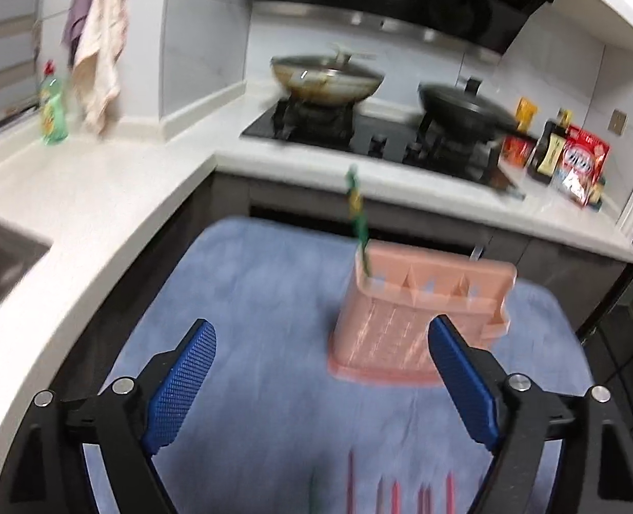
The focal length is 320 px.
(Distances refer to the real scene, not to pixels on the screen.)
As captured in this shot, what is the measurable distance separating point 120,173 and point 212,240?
0.24 meters

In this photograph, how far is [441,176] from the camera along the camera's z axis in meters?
0.71

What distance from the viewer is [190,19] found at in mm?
541

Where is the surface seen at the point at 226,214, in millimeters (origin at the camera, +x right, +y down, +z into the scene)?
(-217, -99, 734)

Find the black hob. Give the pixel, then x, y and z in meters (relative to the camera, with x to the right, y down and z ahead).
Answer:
[355, 130], at (0.110, -0.356, 0.840)

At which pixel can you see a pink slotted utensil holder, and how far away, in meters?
(414, 309), 0.270 meters

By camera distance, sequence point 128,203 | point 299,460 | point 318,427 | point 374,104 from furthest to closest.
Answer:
point 374,104
point 128,203
point 318,427
point 299,460

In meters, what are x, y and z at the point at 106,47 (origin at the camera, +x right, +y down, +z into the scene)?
(-0.454, -0.433, 0.449)

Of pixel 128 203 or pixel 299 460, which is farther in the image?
pixel 128 203

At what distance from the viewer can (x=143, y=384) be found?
77mm

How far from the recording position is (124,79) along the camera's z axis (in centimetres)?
53.1

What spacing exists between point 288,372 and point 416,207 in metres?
0.47

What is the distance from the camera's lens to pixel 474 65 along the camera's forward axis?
894 millimetres

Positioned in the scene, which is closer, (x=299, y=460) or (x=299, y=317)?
(x=299, y=460)

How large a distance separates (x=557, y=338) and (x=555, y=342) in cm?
1.3

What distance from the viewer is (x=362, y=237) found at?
0.29 meters

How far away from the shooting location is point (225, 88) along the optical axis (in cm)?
89.5

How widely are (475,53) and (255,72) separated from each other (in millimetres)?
814

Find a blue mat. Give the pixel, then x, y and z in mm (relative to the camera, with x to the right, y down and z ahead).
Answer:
(258, 309), at (-75, 68, 403)

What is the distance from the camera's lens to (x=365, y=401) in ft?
1.07
